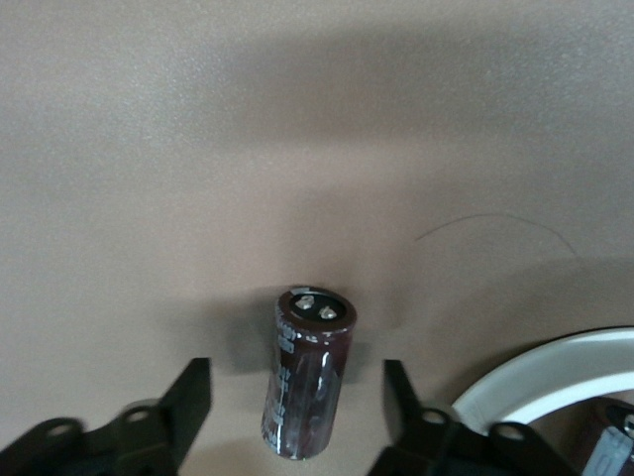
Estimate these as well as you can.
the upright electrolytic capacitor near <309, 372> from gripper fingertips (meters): 0.036
